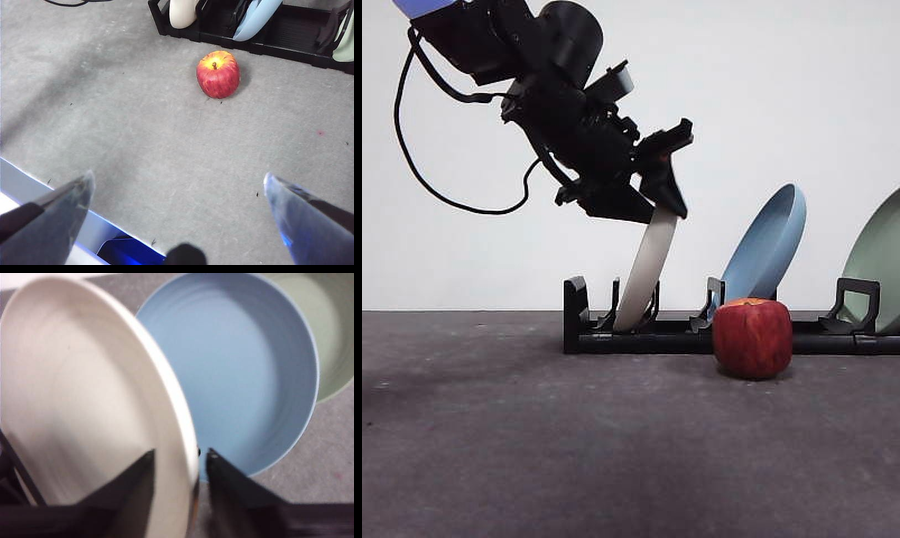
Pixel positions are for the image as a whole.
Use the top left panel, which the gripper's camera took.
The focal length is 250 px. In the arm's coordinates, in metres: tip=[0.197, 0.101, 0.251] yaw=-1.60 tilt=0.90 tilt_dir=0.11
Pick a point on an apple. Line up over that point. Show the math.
Apple: pixel (218, 74)
Spot straight below the gripper: (211, 236)
Offset right in the picture ≈ 0.029 m
Offset up in the picture ≈ 0.222 m
Picture right, in the arm's axes = (cos(yaw), sin(yaw)) = (cos(-1.60), sin(-1.60)) = (-0.029, -1.000)
Picture up, in the arm's axes = (-sin(yaw), cos(yaw)) = (1.000, -0.029)
Move = offset right × picture right + offset up × picture up = 0.029 × (-0.029, -1.000) + 0.222 × (1.000, -0.029) = (0.221, -0.035) m
Target = tip + move = (0.197, 0.101) + (0.221, -0.035) = (0.418, 0.066) m
Distance to move = √(0.221² + (-0.035)²) = 0.224 m
Lined up to begin with (within 0.02 m)? 0.224 ≥ 0.02, so no
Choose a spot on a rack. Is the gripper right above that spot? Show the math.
Rack: pixel (287, 32)
Spot straight below the gripper: (211, 236)
Offset right in the picture ≈ 0.160 m
Offset up in the picture ≈ 0.342 m
Picture right, in the arm's axes = (cos(yaw), sin(yaw)) = (cos(-1.60), sin(-1.60)) = (-0.029, -1.000)
Picture up, in the arm's axes = (-sin(yaw), cos(yaw)) = (1.000, -0.029)
Move = offset right × picture right + offset up × picture up = 0.160 × (-0.029, -1.000) + 0.342 × (1.000, -0.029) = (0.337, -0.170) m
Target = tip + move = (0.197, 0.101) + (0.337, -0.170) = (0.534, -0.069) m
Distance to move = √(0.337² + (-0.170)²) = 0.377 m
Lined up (within 0.02 m)? 0.377 ≥ 0.02, so no
